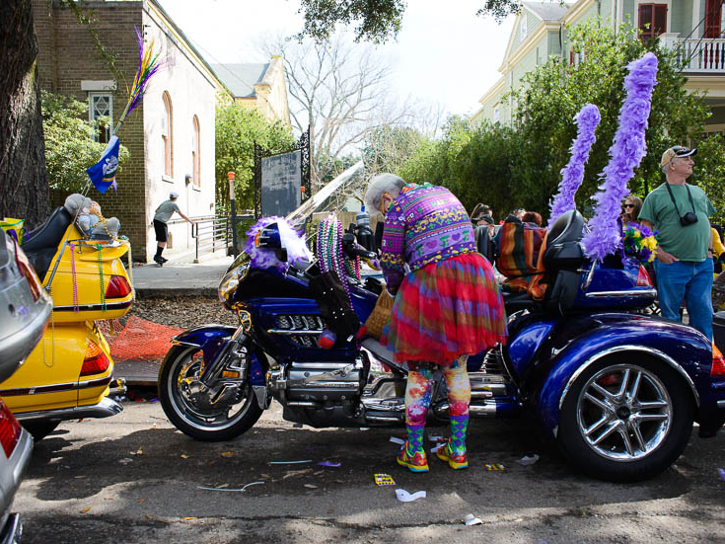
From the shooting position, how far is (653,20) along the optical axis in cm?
2127

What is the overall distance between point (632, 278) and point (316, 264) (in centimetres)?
197

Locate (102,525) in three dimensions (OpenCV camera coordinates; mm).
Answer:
(-1249, 1216, 2925)

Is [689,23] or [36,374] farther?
[689,23]

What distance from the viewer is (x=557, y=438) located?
345 centimetres

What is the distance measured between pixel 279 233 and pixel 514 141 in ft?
71.2

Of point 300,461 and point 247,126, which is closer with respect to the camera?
point 300,461

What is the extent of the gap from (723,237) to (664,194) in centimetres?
719

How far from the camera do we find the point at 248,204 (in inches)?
1299

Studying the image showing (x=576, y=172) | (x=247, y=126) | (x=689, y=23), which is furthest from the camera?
(x=247, y=126)

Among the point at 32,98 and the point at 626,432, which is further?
the point at 32,98

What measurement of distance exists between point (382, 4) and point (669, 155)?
22.4ft

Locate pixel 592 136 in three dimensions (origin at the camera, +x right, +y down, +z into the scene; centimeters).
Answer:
(169, -99, 451)

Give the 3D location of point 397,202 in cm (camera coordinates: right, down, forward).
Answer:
(20, -40, 353)

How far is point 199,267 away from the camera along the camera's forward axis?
532 inches

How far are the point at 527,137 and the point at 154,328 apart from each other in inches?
573

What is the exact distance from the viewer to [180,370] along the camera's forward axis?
13.4 feet

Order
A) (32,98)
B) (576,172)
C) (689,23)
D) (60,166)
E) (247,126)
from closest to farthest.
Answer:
(576,172) → (32,98) → (60,166) → (689,23) → (247,126)

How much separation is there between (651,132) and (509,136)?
10.8m

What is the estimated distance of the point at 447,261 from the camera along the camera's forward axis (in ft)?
11.3

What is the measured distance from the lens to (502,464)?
12.2 feet

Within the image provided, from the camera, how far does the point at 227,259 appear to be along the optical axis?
58.7 ft

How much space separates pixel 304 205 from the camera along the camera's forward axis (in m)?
3.92
